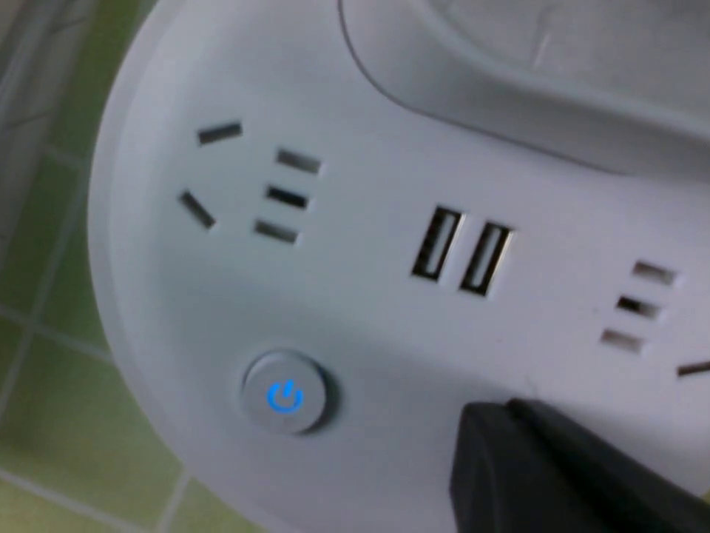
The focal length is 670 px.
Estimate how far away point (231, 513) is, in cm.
16.3
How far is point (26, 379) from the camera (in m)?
0.16
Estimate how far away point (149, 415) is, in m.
0.13
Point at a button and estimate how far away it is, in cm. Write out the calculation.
Pixel: (284, 383)
Endpoints: (241, 391), (325, 391)
Apparent size = 325 - 241 = 84 px
True size ≈ 1.5 cm
Distance = focal length * true size / apparent size = 670 * 1.5 / 84 = 12.0 cm
